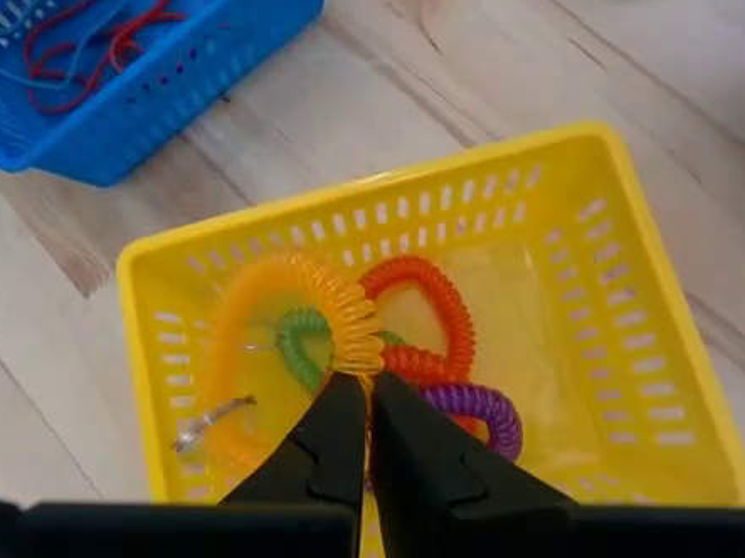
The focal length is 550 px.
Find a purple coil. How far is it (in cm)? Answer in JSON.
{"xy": [476, 407], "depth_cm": 16.1}
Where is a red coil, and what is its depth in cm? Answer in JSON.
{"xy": [426, 301], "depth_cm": 20.5}
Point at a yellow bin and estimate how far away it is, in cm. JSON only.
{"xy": [648, 358], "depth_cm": 15.8}
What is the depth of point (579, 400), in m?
0.191
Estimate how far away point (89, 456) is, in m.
0.216
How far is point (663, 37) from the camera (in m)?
0.215
